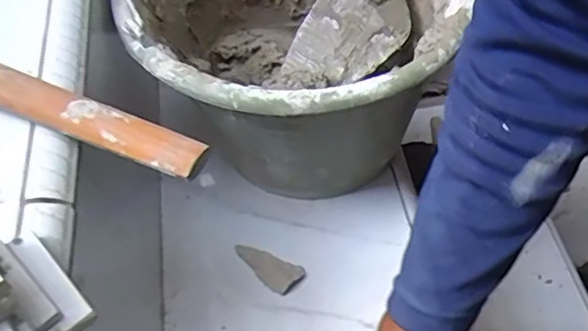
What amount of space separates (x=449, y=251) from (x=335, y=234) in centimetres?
23.6

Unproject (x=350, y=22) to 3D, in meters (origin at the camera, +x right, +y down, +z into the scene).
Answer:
(0.056, -0.140, 0.564)

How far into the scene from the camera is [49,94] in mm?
363

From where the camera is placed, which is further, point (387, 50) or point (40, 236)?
point (387, 50)

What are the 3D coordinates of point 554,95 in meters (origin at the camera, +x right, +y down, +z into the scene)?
(0.151, -0.041, 0.319)

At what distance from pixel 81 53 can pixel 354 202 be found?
0.296 m

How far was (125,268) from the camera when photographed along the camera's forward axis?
0.642 meters

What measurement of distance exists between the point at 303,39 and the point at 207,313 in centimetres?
26.8

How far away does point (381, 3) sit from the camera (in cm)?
55.8

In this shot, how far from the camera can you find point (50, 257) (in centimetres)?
31.8

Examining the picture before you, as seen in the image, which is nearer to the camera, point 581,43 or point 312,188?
point 581,43

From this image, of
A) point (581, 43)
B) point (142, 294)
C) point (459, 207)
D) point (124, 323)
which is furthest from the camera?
point (142, 294)

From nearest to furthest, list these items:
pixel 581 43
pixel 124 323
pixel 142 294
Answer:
pixel 581 43
pixel 124 323
pixel 142 294

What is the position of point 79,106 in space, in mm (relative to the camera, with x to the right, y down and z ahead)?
(-119, -34, 358)

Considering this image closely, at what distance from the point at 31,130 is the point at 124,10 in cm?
13.6

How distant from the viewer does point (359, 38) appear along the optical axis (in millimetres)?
563

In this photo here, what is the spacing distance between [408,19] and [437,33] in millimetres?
124

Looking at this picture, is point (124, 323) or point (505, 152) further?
point (124, 323)

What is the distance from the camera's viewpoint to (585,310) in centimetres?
72.4

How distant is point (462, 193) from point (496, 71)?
7.6 centimetres

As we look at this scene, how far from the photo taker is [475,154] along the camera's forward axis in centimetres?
34.0

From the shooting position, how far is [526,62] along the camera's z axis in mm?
315

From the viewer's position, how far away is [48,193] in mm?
348
